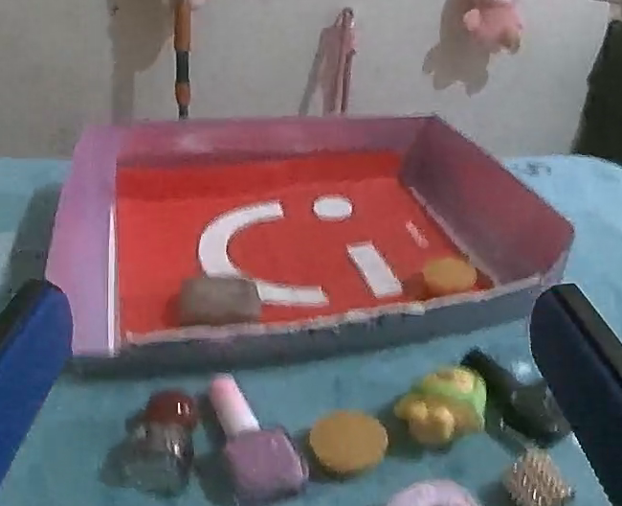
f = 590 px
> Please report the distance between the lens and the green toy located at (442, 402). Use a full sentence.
The camera sees the green toy located at (442, 402) at a depth of 28.2 cm.
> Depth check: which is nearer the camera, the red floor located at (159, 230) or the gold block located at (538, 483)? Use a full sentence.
Looking at the red floor located at (159, 230) and the gold block located at (538, 483), the camera sits closer to the gold block.
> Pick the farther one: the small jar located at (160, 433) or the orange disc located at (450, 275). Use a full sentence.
Of the small jar located at (160, 433) and the orange disc located at (450, 275), the camera is farther from the orange disc.
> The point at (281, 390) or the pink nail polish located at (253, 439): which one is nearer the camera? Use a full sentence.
In the depth comparison of the point at (281, 390) and the pink nail polish located at (253, 439), the closer one is the pink nail polish located at (253, 439).
